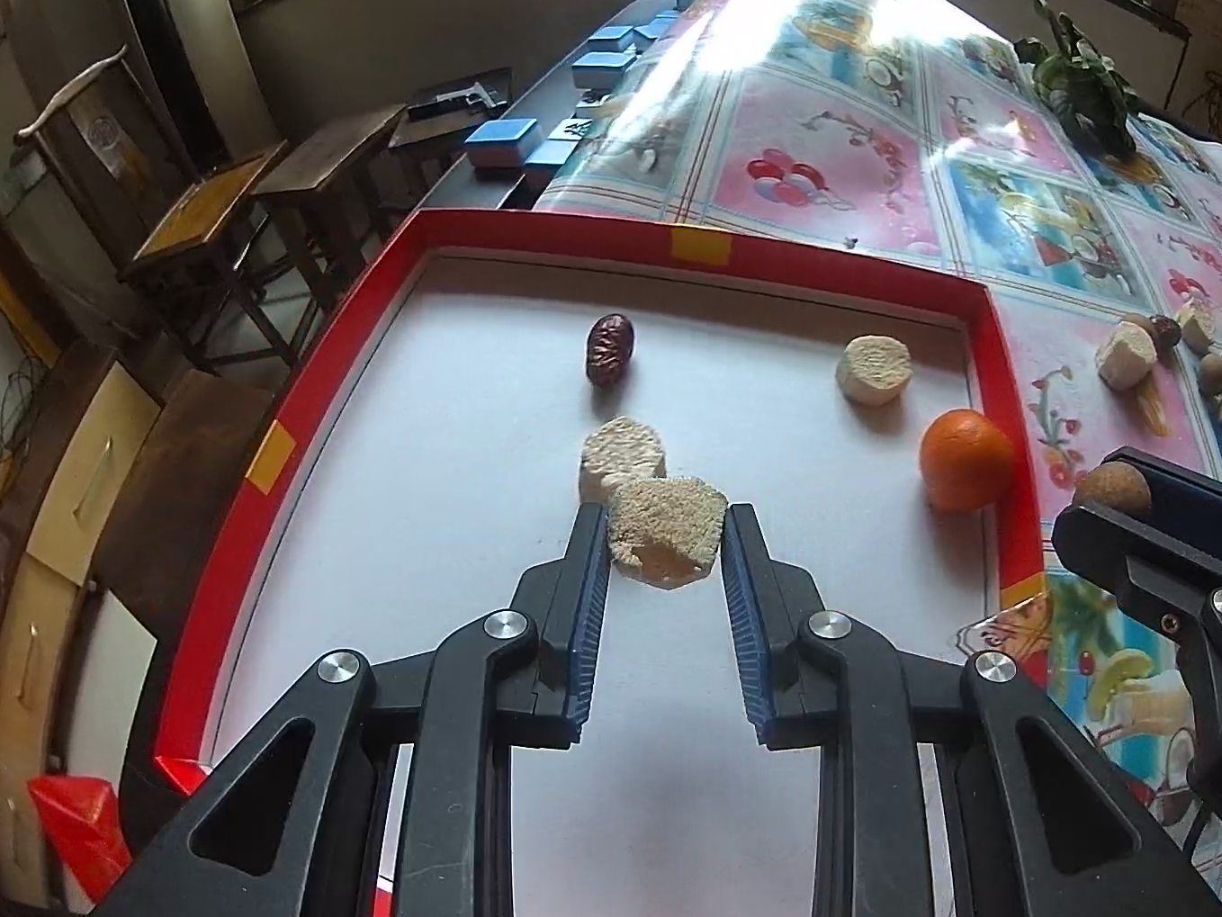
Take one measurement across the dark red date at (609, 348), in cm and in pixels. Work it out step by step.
Actual size: about 2.9 cm
Edge pixels: (605, 390), (613, 313)
Apparent size = sqrt((613 - 605)^2 + (390 - 313)^2) = 77 px
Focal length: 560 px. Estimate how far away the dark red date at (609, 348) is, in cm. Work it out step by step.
Distance = focal length * actual size / apparent size = 560 * 2.9 / 77 = 21.1 cm
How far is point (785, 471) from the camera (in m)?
0.184
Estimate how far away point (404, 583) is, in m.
0.161
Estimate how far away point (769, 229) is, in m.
0.273
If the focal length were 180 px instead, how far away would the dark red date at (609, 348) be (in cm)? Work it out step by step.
Distance = focal length * actual size / apparent size = 180 * 2.9 / 77 = 6.8 cm
